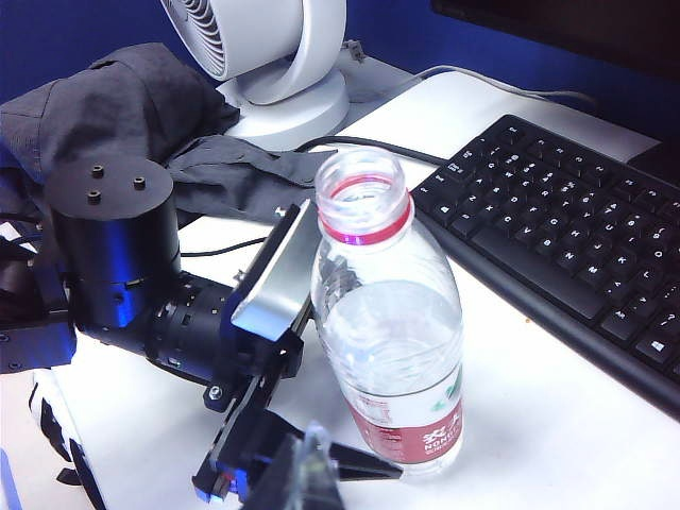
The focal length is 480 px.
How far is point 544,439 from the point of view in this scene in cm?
30.5

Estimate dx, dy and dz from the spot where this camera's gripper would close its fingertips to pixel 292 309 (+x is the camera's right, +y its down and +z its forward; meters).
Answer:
(-0.014, -0.013, 0.113)

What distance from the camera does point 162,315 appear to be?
0.264 meters

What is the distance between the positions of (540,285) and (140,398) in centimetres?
33.1

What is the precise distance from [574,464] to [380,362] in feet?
0.604

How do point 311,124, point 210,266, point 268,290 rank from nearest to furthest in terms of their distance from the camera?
point 268,290 < point 210,266 < point 311,124

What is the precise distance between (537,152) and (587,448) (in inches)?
9.70

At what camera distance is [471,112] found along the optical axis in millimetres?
546

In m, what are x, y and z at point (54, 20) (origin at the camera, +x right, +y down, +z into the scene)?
(-0.342, -0.273, 0.566)

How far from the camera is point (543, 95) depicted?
54.2cm

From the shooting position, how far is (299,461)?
88mm

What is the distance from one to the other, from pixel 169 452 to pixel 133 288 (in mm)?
177

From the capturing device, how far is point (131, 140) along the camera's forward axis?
1.577ft

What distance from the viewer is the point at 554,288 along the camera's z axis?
1.141 feet

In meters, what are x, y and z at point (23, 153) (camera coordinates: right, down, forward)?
(-0.284, -0.088, 0.428)

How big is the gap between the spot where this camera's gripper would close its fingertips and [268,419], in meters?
0.153

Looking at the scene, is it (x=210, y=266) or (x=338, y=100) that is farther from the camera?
(x=338, y=100)

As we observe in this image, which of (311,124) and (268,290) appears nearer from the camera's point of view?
(268,290)

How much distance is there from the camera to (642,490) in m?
0.277

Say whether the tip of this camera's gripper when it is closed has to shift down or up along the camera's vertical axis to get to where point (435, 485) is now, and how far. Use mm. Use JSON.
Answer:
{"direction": "down", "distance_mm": 106}

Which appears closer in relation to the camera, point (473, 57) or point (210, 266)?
point (210, 266)

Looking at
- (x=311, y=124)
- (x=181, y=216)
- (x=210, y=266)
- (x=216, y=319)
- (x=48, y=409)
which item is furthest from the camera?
(x=48, y=409)

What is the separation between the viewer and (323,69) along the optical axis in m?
0.580

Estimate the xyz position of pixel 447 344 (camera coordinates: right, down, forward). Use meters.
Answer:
(0.040, 0.036, 0.190)

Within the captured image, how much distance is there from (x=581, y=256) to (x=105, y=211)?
1.026 ft

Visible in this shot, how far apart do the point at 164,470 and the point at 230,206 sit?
238mm

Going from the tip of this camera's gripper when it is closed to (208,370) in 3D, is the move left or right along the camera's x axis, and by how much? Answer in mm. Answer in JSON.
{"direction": "left", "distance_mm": 65}
